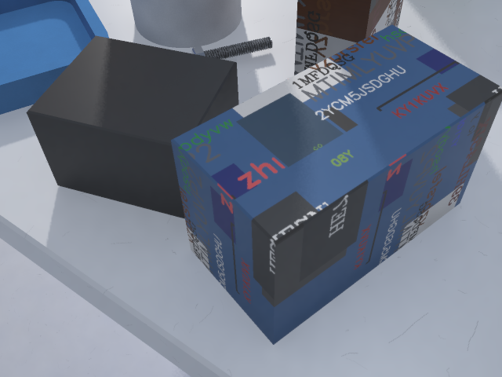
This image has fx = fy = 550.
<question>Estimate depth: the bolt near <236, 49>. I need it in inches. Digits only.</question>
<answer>13.9</answer>
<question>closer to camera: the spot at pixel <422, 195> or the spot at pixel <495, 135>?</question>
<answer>spot at pixel <422, 195></answer>
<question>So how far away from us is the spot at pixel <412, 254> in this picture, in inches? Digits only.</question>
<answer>10.1</answer>
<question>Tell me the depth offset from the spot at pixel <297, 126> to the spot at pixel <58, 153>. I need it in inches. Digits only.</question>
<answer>2.3</answer>
